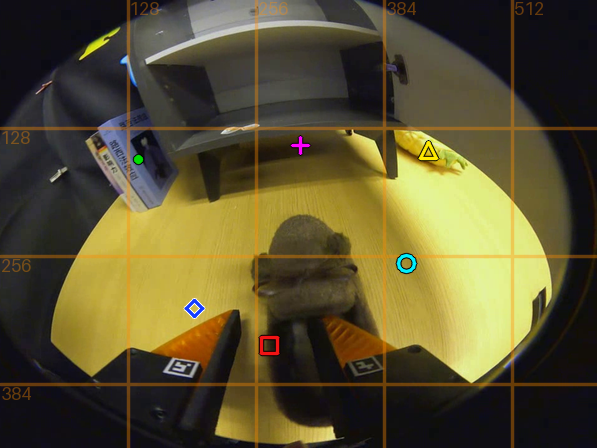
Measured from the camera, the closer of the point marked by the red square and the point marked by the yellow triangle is the point marked by the red square.
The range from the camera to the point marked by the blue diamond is 19 cm.
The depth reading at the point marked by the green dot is 30 cm.
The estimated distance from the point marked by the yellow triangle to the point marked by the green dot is 60 cm.
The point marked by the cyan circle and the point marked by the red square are 18 cm apart.
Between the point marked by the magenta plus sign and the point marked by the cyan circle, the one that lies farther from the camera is the point marked by the magenta plus sign.
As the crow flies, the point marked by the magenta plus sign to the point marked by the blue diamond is 46 cm.
